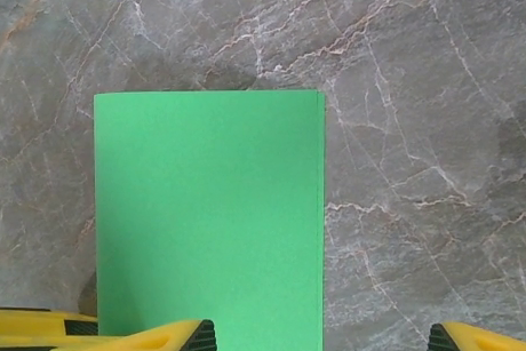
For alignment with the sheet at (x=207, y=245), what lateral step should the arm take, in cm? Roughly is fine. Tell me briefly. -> Maybe 4 centimeters to the left.
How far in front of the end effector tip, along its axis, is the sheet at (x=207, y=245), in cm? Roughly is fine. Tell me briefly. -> About 6 centimeters.
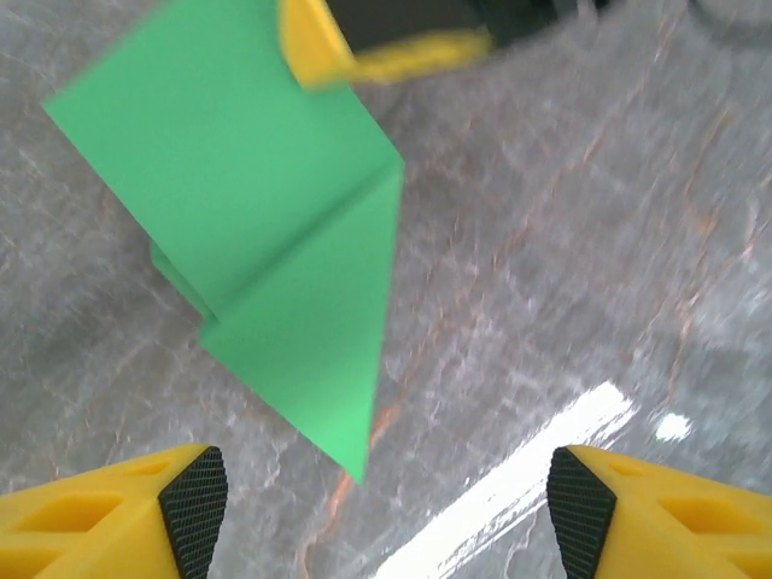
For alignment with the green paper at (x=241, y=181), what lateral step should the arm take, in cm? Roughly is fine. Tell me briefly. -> Maybe 5 centimeters to the left.
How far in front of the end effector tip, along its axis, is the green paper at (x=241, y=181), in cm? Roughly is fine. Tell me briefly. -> About 9 centimeters.
